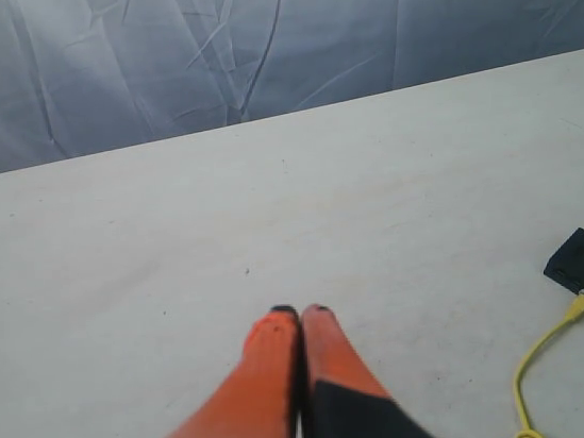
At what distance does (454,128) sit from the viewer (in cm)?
63.8

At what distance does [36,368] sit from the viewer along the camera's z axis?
457mm

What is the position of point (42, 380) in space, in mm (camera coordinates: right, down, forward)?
(-209, 135, 449)

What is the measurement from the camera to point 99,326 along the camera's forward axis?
480mm

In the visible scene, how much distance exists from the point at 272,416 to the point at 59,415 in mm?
418

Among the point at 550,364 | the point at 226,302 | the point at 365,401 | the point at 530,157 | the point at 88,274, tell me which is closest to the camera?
the point at 365,401

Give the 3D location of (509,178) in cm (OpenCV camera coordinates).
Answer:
(23.8, -4.5, 57.4)

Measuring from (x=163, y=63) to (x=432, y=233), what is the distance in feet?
1.450

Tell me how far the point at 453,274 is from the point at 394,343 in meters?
0.095

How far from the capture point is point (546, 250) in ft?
1.653

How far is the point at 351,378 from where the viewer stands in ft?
0.281

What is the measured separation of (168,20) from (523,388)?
58.9 cm

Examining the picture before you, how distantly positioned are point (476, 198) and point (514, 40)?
428 millimetres

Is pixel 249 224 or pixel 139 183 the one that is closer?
pixel 249 224

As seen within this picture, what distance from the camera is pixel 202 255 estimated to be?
52.9 cm

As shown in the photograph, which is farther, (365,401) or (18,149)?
(18,149)

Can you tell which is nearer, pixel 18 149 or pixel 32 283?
pixel 32 283

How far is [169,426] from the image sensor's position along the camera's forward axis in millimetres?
415

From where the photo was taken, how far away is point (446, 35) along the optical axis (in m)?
0.809

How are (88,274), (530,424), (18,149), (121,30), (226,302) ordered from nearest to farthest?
(530,424) → (226,302) → (88,274) → (121,30) → (18,149)

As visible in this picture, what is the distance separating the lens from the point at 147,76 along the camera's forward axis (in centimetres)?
73.4

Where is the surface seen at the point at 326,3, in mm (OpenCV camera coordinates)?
(47, -300, 724)

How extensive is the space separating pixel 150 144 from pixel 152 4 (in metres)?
0.181
